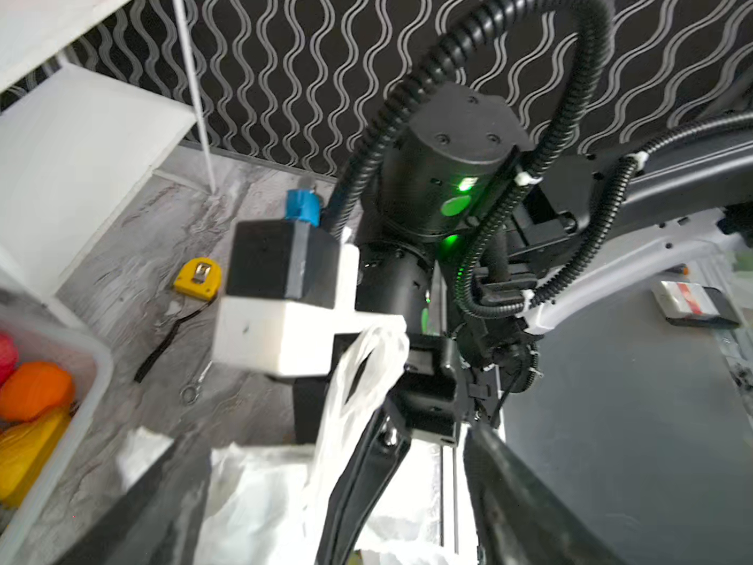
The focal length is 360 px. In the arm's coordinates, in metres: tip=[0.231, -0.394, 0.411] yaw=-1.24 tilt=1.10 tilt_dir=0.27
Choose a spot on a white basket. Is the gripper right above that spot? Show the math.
White basket: pixel (79, 353)
Going straight down, the gripper lands at: (294, 506)
Offset right in the image: about -0.234 m
Offset up in the image: about 0.122 m
Image right, in the arm's axes = (cos(yaw), sin(yaw)) = (cos(-1.24), sin(-1.24)) = (0.325, -0.946)
Image up, in the arm's axes = (-sin(yaw), cos(yaw)) = (0.946, 0.325)
Move = offset right * image right + offset up * image up = -0.234 * (0.325, -0.946) + 0.122 * (0.946, 0.325) = (0.039, 0.261) m
Goal = tip + move = (0.231, -0.394) + (0.039, 0.261) = (0.270, -0.133) m
Length of the move = sqrt(0.039^2 + 0.261^2) = 0.264 m
Lined up (within 0.02 m)? 0.264 >= 0.02, so no
